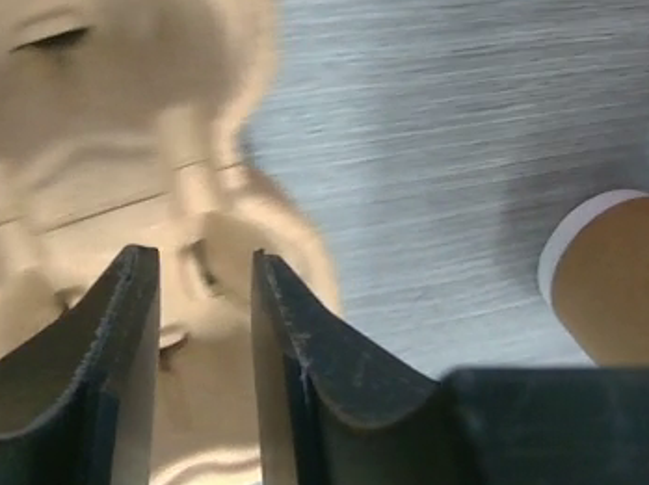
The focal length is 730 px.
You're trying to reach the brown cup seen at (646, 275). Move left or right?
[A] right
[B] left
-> A
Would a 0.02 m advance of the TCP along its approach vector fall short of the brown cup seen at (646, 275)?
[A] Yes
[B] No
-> A
